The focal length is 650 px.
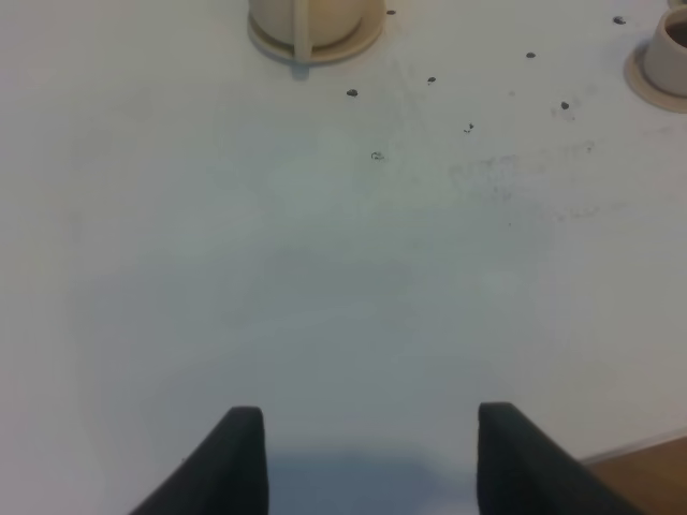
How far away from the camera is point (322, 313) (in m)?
0.325

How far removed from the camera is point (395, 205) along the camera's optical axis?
0.365m

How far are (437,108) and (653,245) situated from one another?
0.491ft

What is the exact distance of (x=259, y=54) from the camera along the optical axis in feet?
1.466

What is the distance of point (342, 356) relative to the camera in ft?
1.021

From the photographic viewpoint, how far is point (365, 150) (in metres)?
0.391

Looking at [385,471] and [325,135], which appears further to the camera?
[325,135]

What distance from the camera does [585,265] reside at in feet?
1.103

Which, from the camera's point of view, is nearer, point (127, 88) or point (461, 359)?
point (461, 359)

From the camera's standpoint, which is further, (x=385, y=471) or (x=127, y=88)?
(x=127, y=88)

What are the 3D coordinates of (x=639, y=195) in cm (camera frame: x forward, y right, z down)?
(36.1, 16.3, -3.1)

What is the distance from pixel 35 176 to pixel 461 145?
252 mm

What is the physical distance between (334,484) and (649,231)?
21.0 cm

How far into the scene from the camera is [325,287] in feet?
1.099

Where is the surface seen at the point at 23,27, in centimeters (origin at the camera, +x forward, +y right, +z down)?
(47.9, -23.2, -16.4)

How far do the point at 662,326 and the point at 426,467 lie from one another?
0.441 ft

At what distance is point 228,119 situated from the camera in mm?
412

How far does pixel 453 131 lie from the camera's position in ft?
1.302

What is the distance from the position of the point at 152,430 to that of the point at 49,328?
0.081m

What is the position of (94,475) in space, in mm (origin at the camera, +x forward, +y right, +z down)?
(284, -106, 96)

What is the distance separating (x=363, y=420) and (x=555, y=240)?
14.2 centimetres
